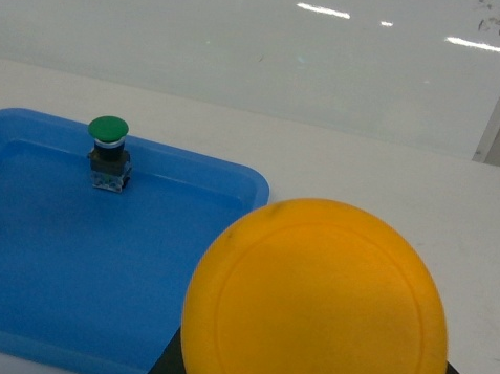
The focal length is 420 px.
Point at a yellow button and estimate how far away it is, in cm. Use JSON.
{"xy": [314, 317], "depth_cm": 6.4}
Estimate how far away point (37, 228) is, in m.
0.392
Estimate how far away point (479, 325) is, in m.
0.407
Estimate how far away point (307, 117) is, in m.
0.636
